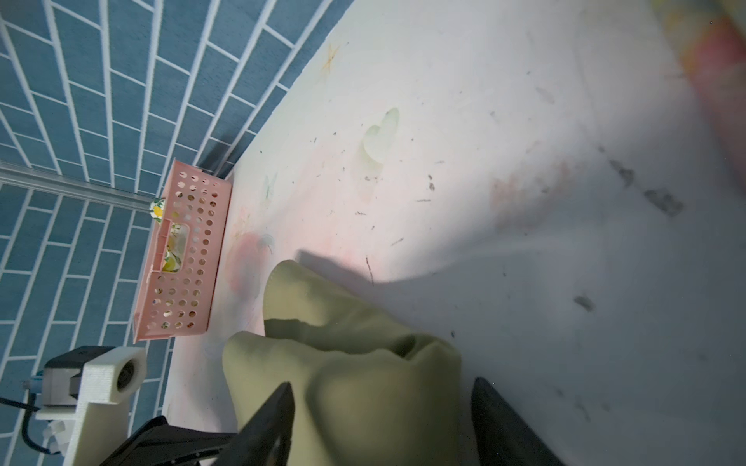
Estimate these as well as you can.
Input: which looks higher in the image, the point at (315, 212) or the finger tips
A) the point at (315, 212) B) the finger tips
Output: A
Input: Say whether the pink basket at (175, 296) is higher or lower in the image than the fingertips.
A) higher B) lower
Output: A
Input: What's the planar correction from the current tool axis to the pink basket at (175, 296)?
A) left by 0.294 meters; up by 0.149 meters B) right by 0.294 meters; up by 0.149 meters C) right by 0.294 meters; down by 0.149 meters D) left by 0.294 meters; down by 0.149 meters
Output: D
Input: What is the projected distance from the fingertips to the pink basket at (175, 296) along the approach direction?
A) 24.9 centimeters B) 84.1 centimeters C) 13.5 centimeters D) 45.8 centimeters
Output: A
